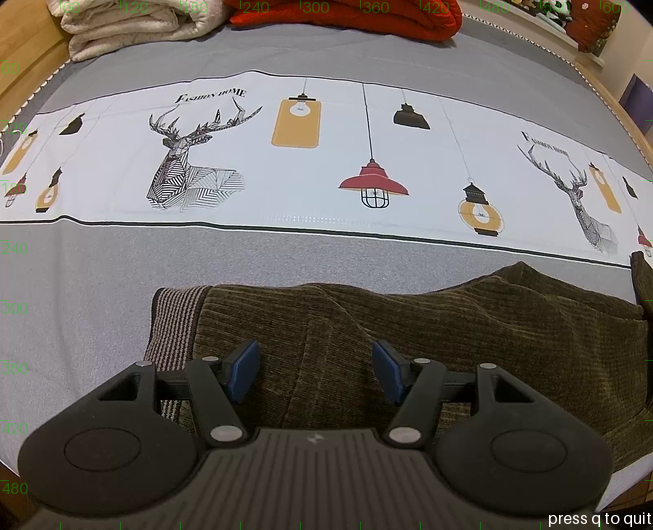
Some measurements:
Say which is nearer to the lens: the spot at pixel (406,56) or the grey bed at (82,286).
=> The grey bed at (82,286)
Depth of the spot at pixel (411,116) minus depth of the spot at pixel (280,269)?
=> ~118 mm
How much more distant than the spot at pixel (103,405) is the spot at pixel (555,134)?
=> ~371 mm
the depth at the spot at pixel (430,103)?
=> ~421 mm
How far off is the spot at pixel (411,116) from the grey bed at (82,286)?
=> ~486 mm
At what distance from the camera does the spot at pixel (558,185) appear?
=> ~362 mm
